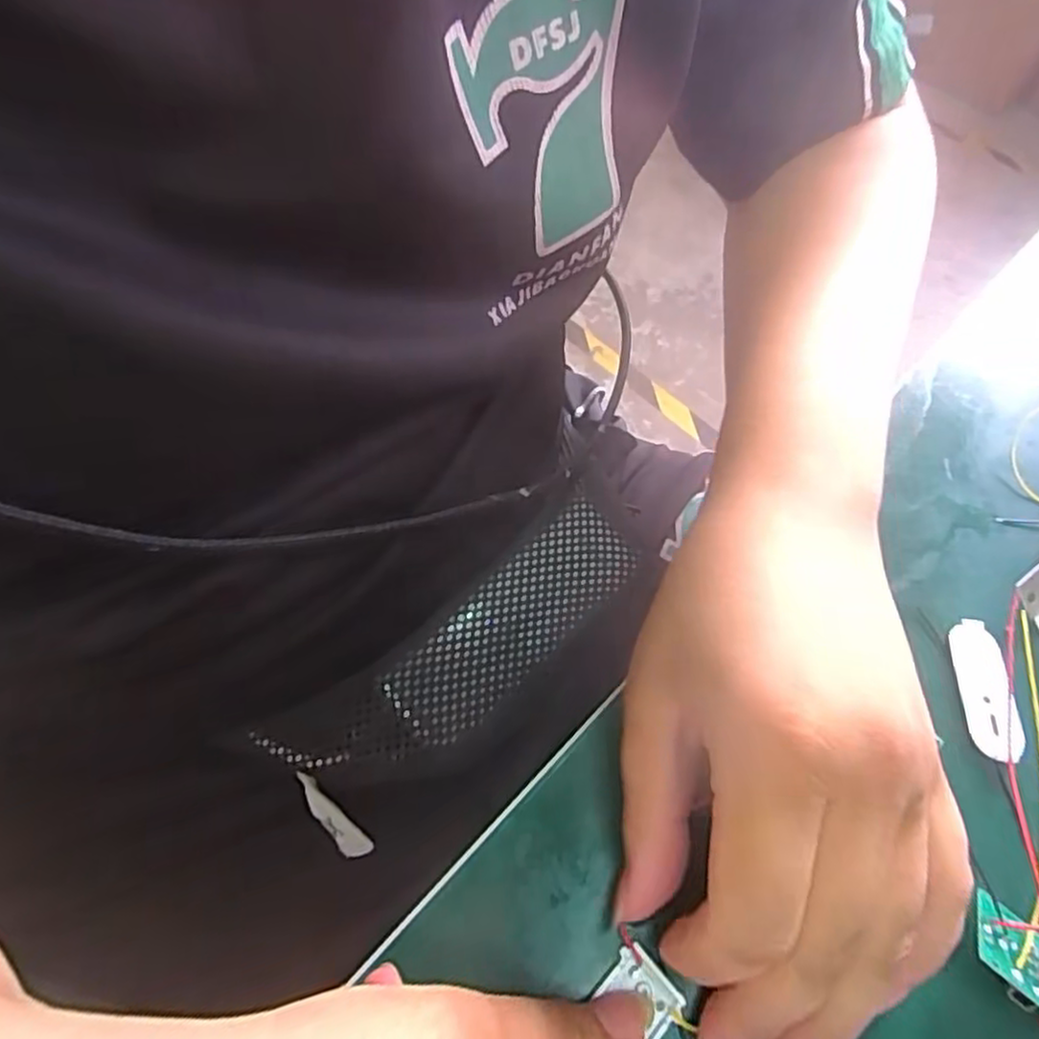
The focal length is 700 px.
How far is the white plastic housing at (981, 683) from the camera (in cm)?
25.9
